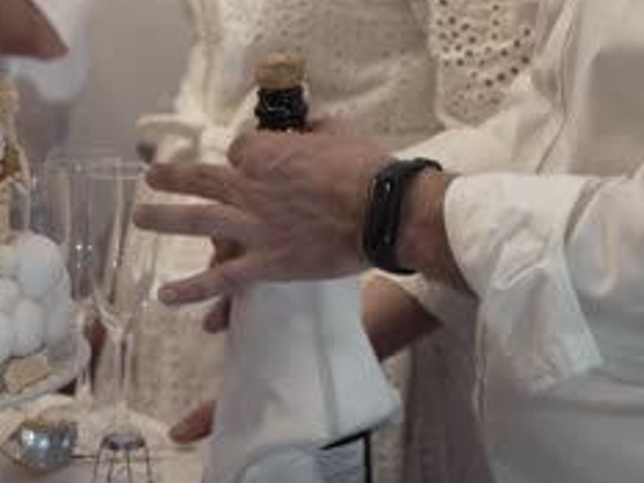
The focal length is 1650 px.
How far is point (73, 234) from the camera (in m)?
1.242
